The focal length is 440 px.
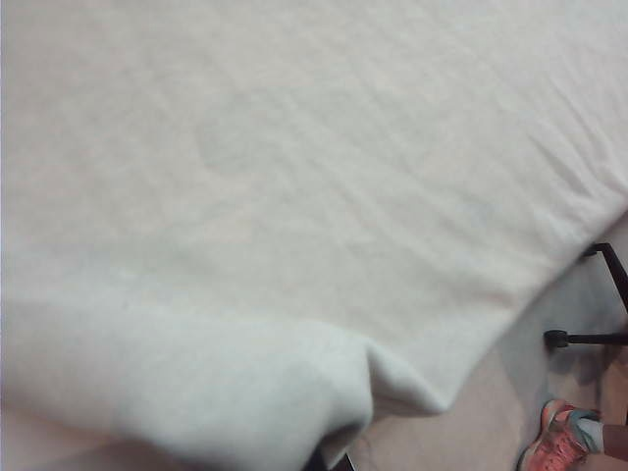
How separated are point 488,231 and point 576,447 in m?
1.221

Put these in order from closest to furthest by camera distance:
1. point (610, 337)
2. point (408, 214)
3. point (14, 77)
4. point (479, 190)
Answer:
1. point (14, 77)
2. point (408, 214)
3. point (479, 190)
4. point (610, 337)

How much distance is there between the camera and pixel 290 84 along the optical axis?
15.7 centimetres

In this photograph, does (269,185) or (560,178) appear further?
(560,178)

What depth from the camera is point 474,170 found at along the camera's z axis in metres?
0.200

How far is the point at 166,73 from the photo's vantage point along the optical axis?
135mm

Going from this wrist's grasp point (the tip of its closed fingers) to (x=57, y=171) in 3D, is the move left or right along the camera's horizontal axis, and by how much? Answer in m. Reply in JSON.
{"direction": "left", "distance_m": 0.060}

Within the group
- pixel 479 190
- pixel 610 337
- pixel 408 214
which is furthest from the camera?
pixel 610 337

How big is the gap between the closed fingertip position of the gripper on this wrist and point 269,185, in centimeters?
7.6

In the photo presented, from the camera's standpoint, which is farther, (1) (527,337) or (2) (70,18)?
(1) (527,337)

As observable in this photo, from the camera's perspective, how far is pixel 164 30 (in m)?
0.136

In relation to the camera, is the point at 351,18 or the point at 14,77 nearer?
the point at 14,77

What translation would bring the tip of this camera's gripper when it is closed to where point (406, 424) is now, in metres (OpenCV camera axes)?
(0.197, 0.381, 0.902)

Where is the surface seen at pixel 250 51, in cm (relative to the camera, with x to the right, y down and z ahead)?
(-2.4, -6.2, 15.1)

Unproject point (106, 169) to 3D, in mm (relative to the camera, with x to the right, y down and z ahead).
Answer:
(-59, -18, 122)

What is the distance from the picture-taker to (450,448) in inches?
41.44

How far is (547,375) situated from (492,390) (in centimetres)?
23.1

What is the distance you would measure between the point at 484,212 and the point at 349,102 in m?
0.079

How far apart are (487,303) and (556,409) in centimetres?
126.5

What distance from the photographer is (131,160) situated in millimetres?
126

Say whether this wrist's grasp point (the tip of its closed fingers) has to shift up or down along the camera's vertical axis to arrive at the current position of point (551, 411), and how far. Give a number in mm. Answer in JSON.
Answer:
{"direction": "down", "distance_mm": 440}

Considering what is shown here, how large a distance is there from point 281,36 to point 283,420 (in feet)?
0.425

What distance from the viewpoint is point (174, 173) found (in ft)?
0.432

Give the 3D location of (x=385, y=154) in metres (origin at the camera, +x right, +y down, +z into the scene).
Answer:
(0.025, -0.032, 0.175)

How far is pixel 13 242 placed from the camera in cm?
10.9

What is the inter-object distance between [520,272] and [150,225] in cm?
16.0

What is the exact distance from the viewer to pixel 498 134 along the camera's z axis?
213 mm
